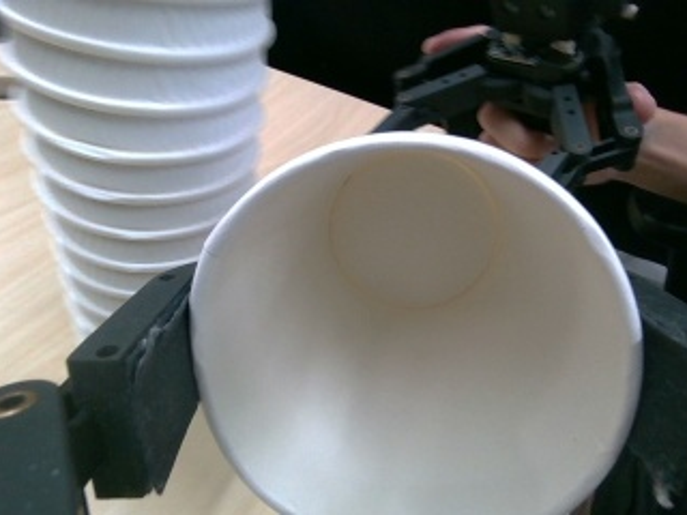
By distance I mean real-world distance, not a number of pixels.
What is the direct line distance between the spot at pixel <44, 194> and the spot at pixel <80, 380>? Straight line: 4.8 inches.
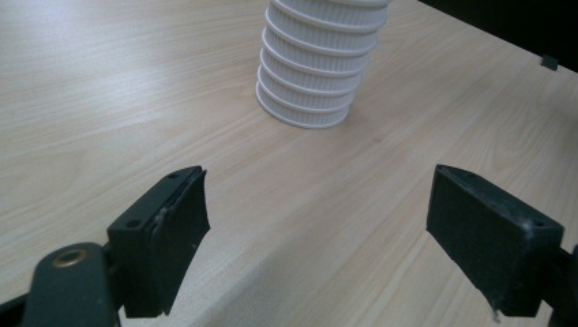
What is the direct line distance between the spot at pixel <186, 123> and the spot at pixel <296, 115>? Straight line: 3.1 inches.
